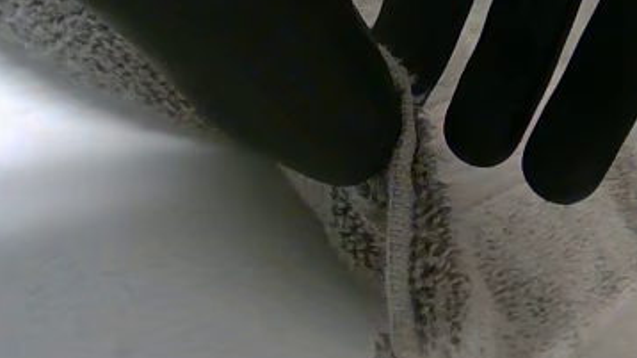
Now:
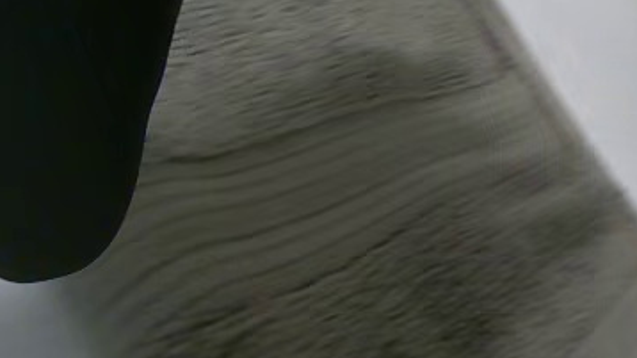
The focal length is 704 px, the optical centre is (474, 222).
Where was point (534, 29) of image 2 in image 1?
hidden
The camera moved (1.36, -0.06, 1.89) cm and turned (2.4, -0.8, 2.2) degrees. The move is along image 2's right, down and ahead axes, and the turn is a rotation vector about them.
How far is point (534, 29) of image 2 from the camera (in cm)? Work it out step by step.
In image 1: hidden, so can't triangulate
Depth by eye ~ 33.2 cm
